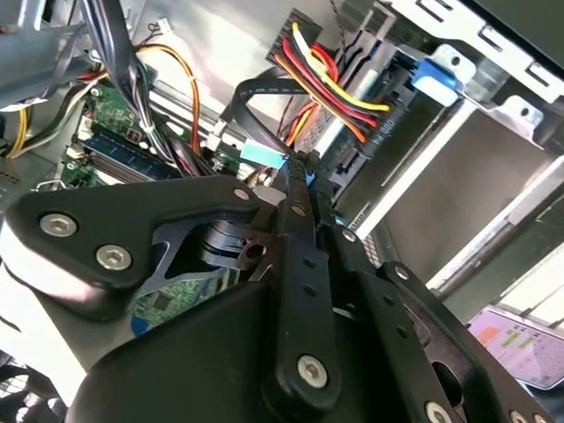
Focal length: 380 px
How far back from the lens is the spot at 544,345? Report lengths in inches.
16.5 inches
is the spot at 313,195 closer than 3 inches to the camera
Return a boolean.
False
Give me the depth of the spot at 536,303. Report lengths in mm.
400 millimeters
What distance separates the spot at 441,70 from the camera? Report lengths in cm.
14.5 centimeters
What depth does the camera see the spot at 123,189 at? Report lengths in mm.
88 millimeters
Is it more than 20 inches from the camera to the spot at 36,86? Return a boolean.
False
